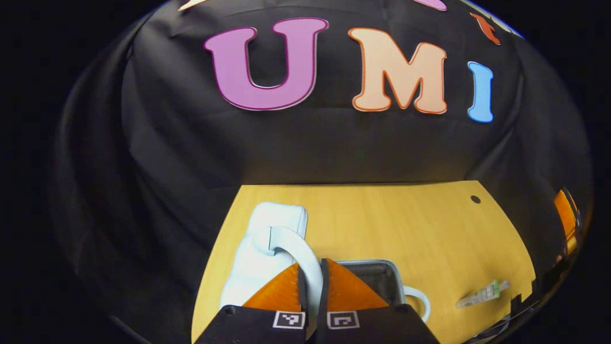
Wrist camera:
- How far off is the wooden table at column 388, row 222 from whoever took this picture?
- 51.8 centimetres
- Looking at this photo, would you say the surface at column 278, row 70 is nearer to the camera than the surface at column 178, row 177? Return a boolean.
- true
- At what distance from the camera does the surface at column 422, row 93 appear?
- 44.5 centimetres
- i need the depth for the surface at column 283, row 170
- 65.6 centimetres
